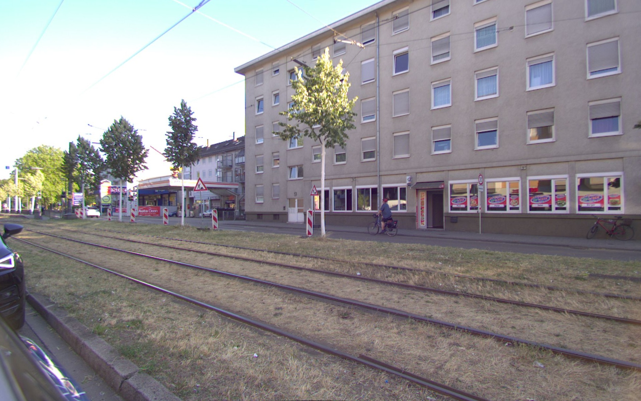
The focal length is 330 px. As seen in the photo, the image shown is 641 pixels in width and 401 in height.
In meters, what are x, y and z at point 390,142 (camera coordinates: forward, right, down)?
(22.26, 4.98, -3.70)

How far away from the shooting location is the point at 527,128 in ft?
56.6

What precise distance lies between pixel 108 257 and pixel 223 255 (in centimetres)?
329

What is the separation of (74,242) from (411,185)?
18.0m

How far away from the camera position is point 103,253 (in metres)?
10.5

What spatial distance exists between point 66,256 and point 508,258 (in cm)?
1217

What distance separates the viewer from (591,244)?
44.1ft

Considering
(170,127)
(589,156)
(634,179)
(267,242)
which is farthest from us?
(170,127)

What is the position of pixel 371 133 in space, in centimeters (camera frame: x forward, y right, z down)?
(2322, 388, -443)

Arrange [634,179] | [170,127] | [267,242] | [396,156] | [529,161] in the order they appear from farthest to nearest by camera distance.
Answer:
[396,156] → [170,127] → [529,161] → [634,179] → [267,242]

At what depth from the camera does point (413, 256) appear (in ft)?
29.2

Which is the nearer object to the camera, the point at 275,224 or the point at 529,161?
the point at 529,161

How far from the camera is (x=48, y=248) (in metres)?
12.2

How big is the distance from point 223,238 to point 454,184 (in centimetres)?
1336

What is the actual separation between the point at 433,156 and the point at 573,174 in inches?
272

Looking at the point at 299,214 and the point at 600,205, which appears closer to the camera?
the point at 600,205

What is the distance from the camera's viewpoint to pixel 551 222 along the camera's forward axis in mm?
16517

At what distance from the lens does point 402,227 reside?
17418 millimetres

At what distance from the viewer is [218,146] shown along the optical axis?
71363 millimetres

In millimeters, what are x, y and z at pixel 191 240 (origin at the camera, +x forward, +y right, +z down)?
(14678, -5479, 1750)

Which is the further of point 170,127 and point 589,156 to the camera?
point 170,127

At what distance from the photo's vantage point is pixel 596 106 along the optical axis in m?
15.5

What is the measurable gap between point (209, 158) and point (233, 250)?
58.1 meters
